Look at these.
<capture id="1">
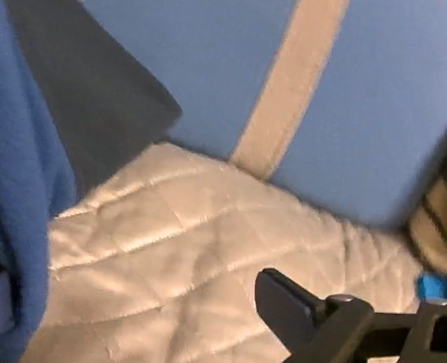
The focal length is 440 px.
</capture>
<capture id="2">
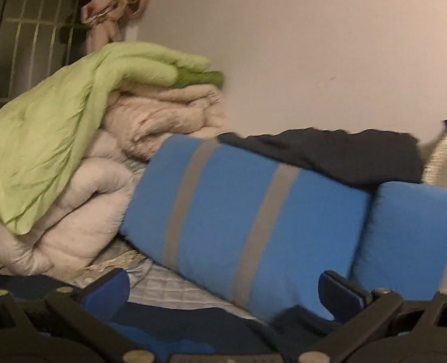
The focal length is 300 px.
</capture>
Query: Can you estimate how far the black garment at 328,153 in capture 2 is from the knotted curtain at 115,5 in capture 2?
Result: 1.303 meters
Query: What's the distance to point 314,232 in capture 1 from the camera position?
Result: 0.376 meters
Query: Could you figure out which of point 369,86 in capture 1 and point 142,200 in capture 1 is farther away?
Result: point 369,86 in capture 1
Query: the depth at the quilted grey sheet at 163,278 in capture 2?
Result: 0.686 meters
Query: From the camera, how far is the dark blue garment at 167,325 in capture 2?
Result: 0.501 meters
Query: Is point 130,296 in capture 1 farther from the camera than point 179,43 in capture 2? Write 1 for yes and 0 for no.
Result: 0
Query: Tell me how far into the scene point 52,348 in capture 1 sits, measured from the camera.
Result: 0.181 meters
